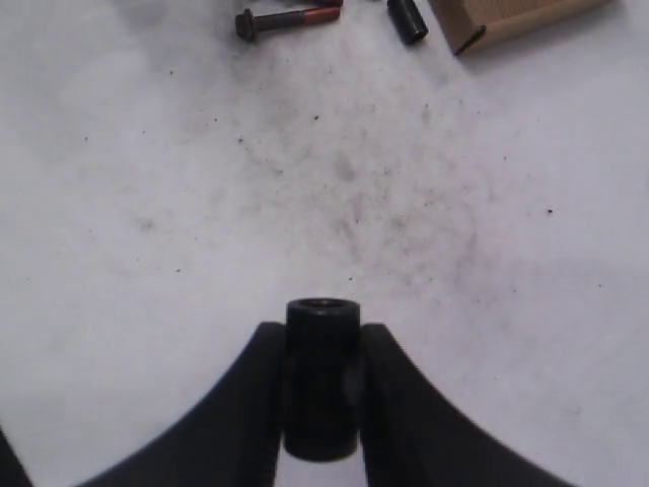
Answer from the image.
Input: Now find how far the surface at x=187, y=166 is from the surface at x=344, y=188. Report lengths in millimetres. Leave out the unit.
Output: 104
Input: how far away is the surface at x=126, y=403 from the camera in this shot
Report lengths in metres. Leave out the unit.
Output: 0.288
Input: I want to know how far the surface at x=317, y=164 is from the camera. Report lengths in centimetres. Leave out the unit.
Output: 33.7
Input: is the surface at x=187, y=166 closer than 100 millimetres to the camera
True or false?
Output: false
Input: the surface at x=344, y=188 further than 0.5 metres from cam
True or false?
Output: false
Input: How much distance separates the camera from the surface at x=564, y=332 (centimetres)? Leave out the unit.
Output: 34.8
